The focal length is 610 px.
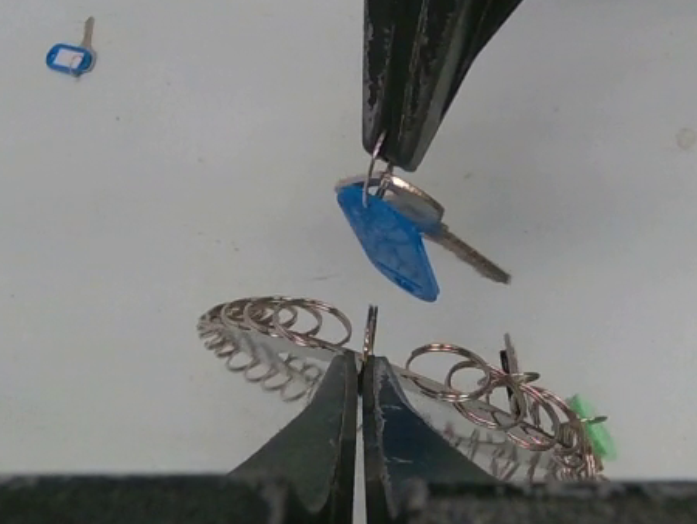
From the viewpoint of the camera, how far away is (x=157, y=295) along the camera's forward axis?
41.2cm

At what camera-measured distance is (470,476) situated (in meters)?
0.076

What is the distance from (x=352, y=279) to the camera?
0.370 metres

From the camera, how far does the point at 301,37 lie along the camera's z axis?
0.439 m

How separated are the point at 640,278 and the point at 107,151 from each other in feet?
1.245

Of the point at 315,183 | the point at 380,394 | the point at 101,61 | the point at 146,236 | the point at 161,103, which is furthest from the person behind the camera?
the point at 101,61

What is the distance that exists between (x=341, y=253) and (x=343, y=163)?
2.42 inches

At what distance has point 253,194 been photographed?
1.350ft

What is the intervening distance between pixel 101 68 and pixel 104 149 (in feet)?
0.244

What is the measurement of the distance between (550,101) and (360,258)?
14.8 centimetres

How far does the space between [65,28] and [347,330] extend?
14.63 inches

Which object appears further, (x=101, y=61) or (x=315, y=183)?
(x=101, y=61)

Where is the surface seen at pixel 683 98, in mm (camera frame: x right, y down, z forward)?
(190, -93, 340)

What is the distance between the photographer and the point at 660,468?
28.7 cm

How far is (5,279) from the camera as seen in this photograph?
1.507ft

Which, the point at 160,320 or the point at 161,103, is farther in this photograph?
the point at 161,103

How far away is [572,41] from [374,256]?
29.0cm

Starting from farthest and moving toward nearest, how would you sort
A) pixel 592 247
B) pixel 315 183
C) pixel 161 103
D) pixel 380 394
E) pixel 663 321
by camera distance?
pixel 161 103, pixel 315 183, pixel 592 247, pixel 663 321, pixel 380 394

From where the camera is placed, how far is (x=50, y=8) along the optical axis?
0.535 metres

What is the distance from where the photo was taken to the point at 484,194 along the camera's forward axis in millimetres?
359

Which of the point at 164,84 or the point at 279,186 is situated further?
the point at 164,84

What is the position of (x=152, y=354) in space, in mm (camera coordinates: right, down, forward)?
(-129, 61, 399)

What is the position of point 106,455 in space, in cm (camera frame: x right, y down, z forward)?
(-15.6, 12.4, 38.6)
